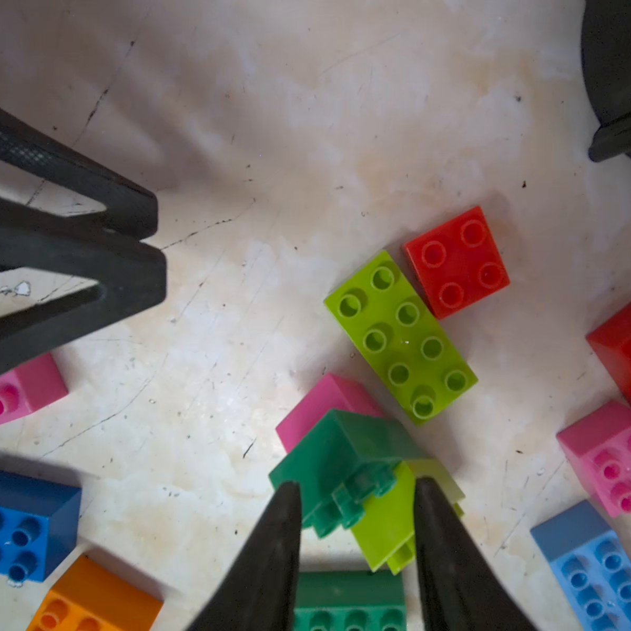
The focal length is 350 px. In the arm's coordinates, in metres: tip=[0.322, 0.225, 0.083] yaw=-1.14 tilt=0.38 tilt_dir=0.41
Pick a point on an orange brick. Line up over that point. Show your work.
Orange brick: at (92, 601)
Spot straight below the gripper: (353, 486)
Offset right in the image ≈ -0.122 m
Offset up in the image ≈ -0.083 m
Image right, in the arm's axes = (cos(yaw), sin(yaw)) = (cos(-1.14), sin(-1.14)) = (0.418, -0.909)
Image up, in the arm's axes = (-sin(yaw), cos(yaw)) = (0.909, 0.418)
Move = offset right × image right + offset up × image up = -0.122 × (0.418, -0.909) + (-0.083) × (0.909, 0.418) = (-0.126, 0.076) m
Target = tip + move = (0.322, 0.225) + (-0.126, 0.076) = (0.196, 0.301) m
Length of the move = √((-0.126)² + 0.076²) = 0.147 m
Lined up already (within 0.02 m)? 0.147 ≥ 0.02, so no
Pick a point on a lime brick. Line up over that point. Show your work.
Lime brick: at (379, 309)
Spot straight below the gripper: (353, 486)
Offset right in the image ≈ 0.010 m
Offset up in the image ≈ 0.047 m
Image right, in the arm's axes = (cos(yaw), sin(yaw)) = (cos(-1.14), sin(-1.14)) = (0.418, -0.909)
Image up, in the arm's axes = (-sin(yaw), cos(yaw)) = (0.909, 0.418)
Move = offset right × image right + offset up × image up = 0.010 × (0.418, -0.909) + 0.047 × (0.909, 0.418) = (0.047, 0.011) m
Target = tip + move = (0.322, 0.225) + (0.047, 0.011) = (0.369, 0.236) m
Length of the move = √(0.047² + 0.011²) = 0.048 m
Lined up already (within 0.02 m)? 0.048 ≥ 0.02, so no
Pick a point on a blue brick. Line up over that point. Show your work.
Blue brick: at (8, 518)
Spot straight below the gripper: (353, 486)
Offset right in the image ≈ -0.150 m
Offset up in the image ≈ -0.040 m
Image right, in the arm's axes = (cos(yaw), sin(yaw)) = (cos(-1.14), sin(-1.14)) = (0.418, -0.909)
Image up, in the arm's axes = (-sin(yaw), cos(yaw)) = (0.909, 0.418)
Move = offset right × image right + offset up × image up = -0.150 × (0.418, -0.909) + (-0.040) × (0.909, 0.418) = (-0.099, 0.120) m
Target = tip + move = (0.322, 0.225) + (-0.099, 0.120) = (0.223, 0.345) m
Length of the move = √((-0.099)² + 0.120²) = 0.156 m
Lined up already (within 0.02 m)? 0.156 ≥ 0.02, so no
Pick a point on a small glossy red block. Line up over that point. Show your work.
Small glossy red block: at (456, 261)
Spot straight below the gripper: (353, 486)
Offset right in the image ≈ 0.039 m
Offset up in the image ≈ 0.064 m
Image right, in the arm's axes = (cos(yaw), sin(yaw)) = (cos(-1.14), sin(-1.14)) = (0.418, -0.909)
Image up, in the arm's axes = (-sin(yaw), cos(yaw)) = (0.909, 0.418)
Move = offset right × image right + offset up × image up = 0.039 × (0.418, -0.909) + 0.064 × (0.909, 0.418) = (0.074, -0.009) m
Target = tip + move = (0.322, 0.225) + (0.074, -0.009) = (0.396, 0.216) m
Length of the move = √(0.074² + (-0.009)²) = 0.075 m
Lined up already (within 0.02 m)? 0.075 ≥ 0.02, so no
